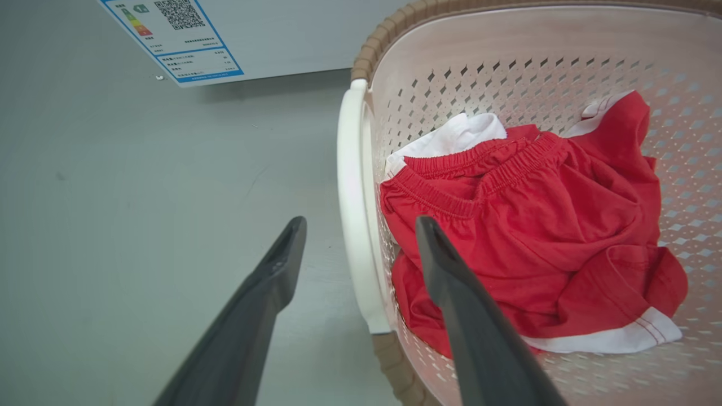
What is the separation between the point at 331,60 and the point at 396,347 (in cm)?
25.8

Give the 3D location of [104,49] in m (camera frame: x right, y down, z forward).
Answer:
(-0.354, -0.229, 0.352)

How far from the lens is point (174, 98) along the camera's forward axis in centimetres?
33.1

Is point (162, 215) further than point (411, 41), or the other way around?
point (162, 215)

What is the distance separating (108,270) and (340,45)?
326 millimetres

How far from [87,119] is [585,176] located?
549 millimetres

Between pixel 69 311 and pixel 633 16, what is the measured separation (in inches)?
21.12

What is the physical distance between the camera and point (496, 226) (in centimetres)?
20.9

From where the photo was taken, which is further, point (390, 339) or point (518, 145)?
point (518, 145)

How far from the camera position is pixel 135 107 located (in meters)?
0.328

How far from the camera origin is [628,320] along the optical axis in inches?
7.59

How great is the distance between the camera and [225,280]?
0.271 meters

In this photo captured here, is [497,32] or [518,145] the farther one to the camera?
[518,145]

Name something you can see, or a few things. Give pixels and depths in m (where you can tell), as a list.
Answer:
- energy label [175, 36]: 0.227 m
- clothes [535, 225]: 0.205 m
- handle [353, 198]

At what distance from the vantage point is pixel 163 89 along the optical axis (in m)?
0.335

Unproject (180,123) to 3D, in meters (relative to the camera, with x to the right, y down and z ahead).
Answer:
(-0.217, -0.111, 0.321)

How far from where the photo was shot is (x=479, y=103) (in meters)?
0.231

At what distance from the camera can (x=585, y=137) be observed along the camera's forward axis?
245 millimetres
